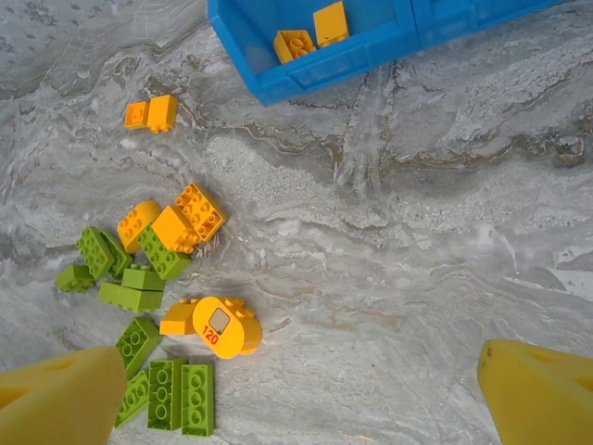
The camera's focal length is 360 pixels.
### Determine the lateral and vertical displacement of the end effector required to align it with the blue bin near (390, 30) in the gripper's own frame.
7.4 cm right / 8.9 cm up

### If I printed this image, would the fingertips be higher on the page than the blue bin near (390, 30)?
no

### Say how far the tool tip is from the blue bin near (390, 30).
roughly 27.9 cm

